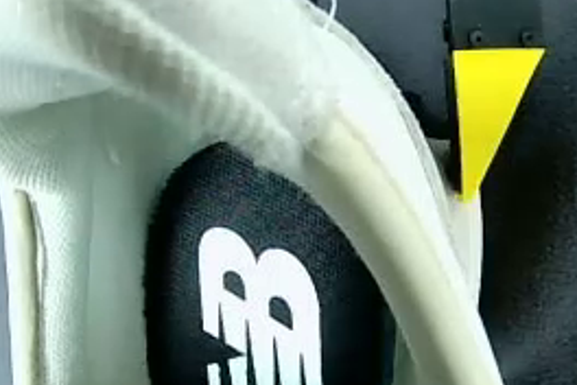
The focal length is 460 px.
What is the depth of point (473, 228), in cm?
10.8
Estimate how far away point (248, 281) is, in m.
0.096
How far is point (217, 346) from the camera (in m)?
0.099
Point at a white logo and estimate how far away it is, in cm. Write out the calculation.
Pixel: (278, 346)
Edge pixels: (218, 340), (319, 334)
Span in the image = sqrt((319 - 218)^2 + (340 - 334)^2) = 101 px
True span: about 2.3 cm
Distance from the camera = focal length * true span / span in the image = 460 * 2.3 / 101 = 10.5 cm
